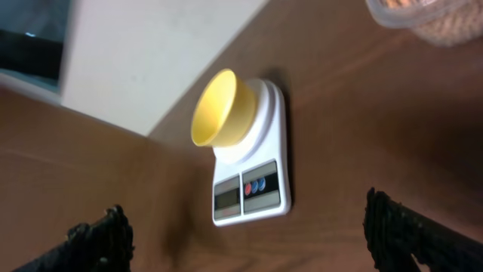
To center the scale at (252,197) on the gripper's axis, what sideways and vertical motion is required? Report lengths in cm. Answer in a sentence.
Go 1.6 cm right and 13.2 cm down.
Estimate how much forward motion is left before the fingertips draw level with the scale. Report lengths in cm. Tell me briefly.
Looks like 18.0 cm.
